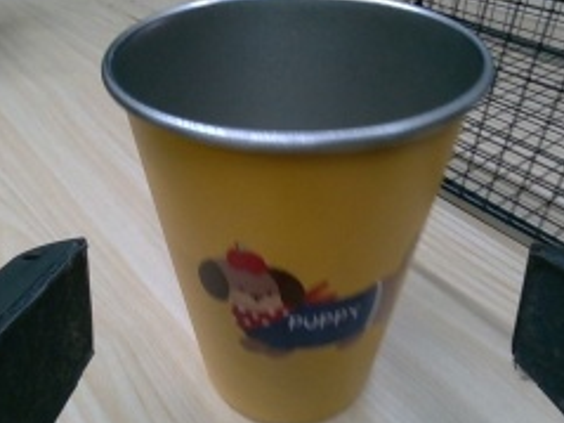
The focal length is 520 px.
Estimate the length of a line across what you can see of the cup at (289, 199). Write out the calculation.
Real size ≈ 6.9 cm
Edges: (168, 243), (455, 139)
Size in pixels = √((455 - 168)² + (243 - 139)²) = 305 px
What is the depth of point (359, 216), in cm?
10.4
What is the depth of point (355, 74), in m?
0.158
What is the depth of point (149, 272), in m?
0.223
